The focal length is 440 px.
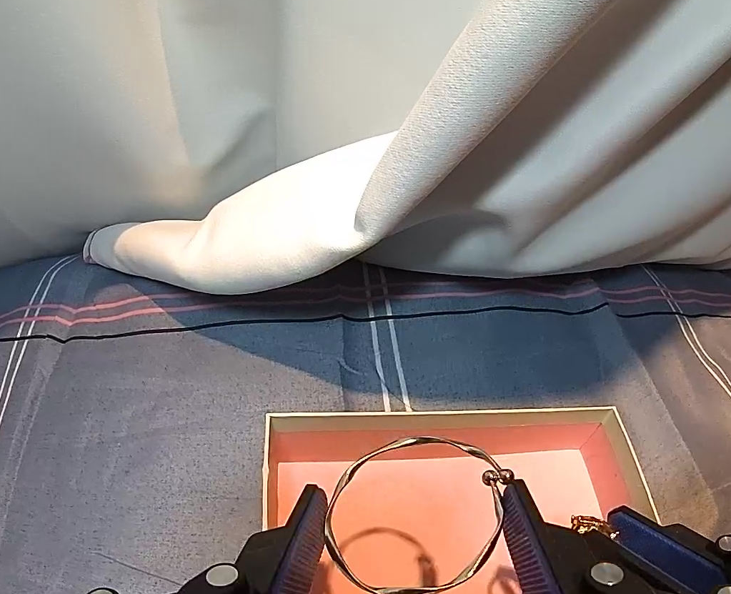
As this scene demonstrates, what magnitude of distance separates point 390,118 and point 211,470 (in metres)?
0.22

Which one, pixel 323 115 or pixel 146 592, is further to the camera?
pixel 323 115

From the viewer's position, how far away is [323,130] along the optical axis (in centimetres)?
26.0

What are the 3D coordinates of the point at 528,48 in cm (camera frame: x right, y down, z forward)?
(5.1, -8.7, 12.5)

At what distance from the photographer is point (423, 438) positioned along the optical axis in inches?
9.06

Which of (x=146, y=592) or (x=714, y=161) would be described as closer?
(x=146, y=592)

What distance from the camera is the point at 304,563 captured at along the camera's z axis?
90 mm

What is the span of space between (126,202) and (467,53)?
0.30 metres

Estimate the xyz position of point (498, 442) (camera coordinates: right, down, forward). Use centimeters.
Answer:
(7.8, 8.4, 23.9)

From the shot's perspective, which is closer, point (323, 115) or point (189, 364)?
point (323, 115)

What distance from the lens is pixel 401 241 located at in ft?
1.02

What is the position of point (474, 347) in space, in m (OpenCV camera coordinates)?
(0.080, 0.036, 0.314)

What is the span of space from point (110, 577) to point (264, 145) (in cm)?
31.1

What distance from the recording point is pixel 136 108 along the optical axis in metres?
0.26

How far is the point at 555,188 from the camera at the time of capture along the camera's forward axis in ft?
0.73

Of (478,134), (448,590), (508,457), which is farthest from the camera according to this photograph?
(508,457)

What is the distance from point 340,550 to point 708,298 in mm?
471

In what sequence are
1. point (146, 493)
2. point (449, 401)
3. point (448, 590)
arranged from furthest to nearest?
point (449, 401)
point (146, 493)
point (448, 590)

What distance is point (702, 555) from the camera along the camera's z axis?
3.52 inches

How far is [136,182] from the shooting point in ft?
1.02

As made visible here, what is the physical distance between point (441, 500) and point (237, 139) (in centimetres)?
29.3

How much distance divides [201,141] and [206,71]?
5.8cm

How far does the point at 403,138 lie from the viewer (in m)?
0.16
